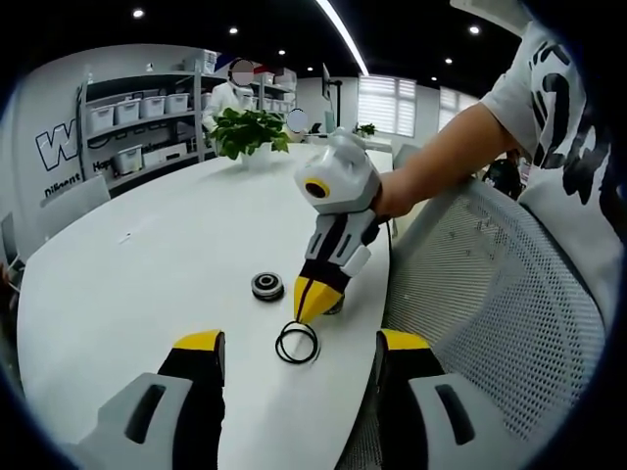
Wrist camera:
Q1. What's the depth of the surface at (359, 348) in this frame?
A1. About 20.4 cm.

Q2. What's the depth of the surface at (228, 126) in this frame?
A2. About 75.0 cm.

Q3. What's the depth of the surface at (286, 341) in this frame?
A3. About 21.1 cm.

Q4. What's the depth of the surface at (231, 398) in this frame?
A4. About 14.5 cm.

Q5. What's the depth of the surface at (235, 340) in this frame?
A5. About 20.5 cm.

